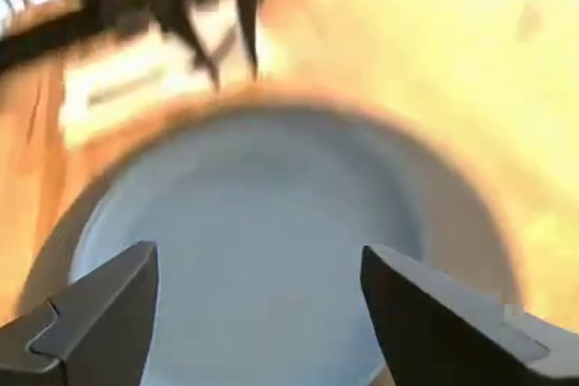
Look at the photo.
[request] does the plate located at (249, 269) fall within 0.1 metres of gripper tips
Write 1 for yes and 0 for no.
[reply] 0
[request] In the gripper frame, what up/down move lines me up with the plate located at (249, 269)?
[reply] down: 0.126 metres
